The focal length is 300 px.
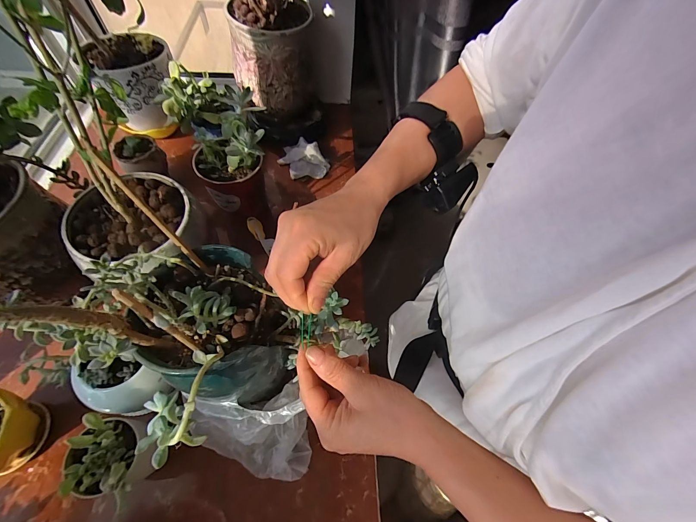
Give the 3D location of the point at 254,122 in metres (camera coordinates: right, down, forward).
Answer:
(-0.226, -0.334, 0.737)

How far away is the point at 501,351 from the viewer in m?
0.217

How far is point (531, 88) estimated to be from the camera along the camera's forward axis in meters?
0.271

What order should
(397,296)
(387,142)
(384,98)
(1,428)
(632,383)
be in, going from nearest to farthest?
(632,383) → (387,142) → (1,428) → (397,296) → (384,98)

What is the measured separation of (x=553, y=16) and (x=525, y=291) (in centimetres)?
20.8

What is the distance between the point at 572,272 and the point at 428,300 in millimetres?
204

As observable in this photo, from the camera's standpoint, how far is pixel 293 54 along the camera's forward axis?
0.623 metres

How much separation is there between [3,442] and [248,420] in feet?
0.994

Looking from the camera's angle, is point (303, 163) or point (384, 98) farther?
point (384, 98)

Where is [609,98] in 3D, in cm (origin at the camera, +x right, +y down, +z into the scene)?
(15.0, -9.3, 17.5)

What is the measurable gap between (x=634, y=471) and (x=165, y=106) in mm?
718

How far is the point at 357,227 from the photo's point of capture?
0.831ft

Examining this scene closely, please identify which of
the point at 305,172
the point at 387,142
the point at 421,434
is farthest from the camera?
the point at 305,172

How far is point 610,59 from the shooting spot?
0.583 ft

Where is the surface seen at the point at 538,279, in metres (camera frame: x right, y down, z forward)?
(0.132, 0.013, 0.212)

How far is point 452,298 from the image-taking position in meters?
0.276

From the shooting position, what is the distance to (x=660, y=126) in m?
0.151

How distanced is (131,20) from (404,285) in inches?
38.83

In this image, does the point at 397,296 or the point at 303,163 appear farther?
the point at 397,296

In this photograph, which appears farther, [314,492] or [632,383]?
[314,492]

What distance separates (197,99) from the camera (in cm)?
58.7

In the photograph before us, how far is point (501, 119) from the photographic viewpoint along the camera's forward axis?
0.324 metres

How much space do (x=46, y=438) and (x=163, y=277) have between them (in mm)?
340
